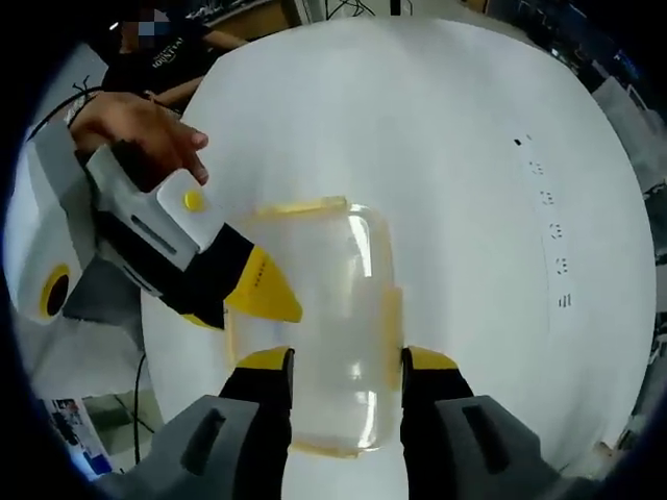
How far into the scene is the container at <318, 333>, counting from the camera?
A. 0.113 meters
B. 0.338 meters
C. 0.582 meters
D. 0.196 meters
D
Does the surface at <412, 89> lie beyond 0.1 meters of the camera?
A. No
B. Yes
B
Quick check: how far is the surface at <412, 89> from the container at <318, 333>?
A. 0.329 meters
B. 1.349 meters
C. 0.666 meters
A
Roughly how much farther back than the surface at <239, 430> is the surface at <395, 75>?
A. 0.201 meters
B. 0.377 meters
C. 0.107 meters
A
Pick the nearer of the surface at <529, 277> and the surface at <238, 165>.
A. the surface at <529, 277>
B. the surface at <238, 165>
A
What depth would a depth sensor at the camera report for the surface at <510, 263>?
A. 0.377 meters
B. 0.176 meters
B
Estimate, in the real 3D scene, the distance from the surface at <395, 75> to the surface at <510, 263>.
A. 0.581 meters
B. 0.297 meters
B
